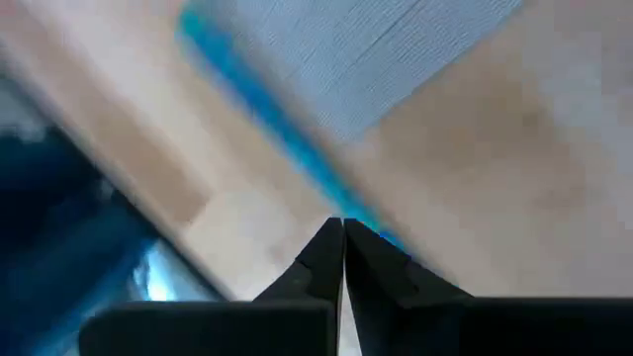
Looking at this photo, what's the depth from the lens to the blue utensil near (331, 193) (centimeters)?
14.0 centimeters.
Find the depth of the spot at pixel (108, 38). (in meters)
0.155 meters.
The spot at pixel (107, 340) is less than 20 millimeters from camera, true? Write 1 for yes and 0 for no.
0
